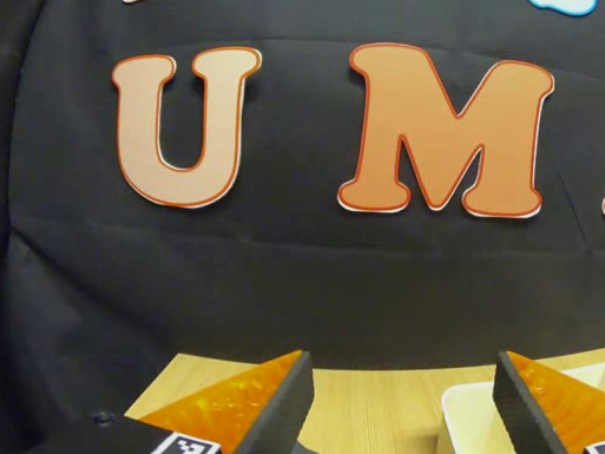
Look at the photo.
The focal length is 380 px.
(1) Along the viewing direction, how far away is pixel column 452, row 102?
Solution: About 59 centimetres.
(2) What's the range from the camera to pixel column 125, row 306?
Solution: Approximately 82 centimetres.
(3) Pixel column 576, row 123 to pixel column 297, row 255, how far?
Solution: My estimate is 62 centimetres.
(4) i need the depth for pixel column 515, row 255
Solution: 65 centimetres from the camera.
(5) Is pixel column 297, row 255 nearer than 140 centimetres to the camera or not? Yes or no?
Solution: Yes
(6) How distant is pixel column 515, row 255 from pixel column 452, row 102?
Solution: approx 36 centimetres
